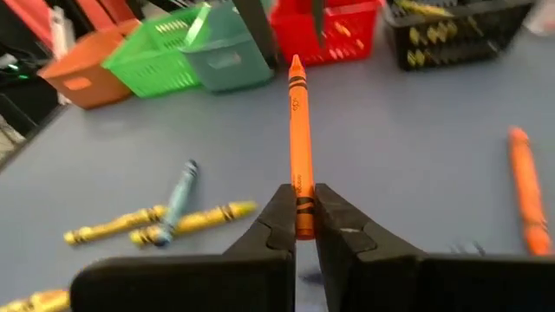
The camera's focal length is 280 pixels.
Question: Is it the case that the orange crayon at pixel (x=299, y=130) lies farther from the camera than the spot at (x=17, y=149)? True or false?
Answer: False.

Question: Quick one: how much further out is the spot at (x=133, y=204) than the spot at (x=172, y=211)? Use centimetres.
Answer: Around 3.5 cm.

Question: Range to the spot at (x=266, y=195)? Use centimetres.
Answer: Around 20.3 cm.

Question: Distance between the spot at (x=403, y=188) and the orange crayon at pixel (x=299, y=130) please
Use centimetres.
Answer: Around 9.7 cm.

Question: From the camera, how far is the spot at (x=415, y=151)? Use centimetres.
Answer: Around 19.8 cm.

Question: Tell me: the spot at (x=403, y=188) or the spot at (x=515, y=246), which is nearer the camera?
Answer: The spot at (x=515, y=246).

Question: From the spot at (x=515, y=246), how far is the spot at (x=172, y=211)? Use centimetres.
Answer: Around 19.9 cm.

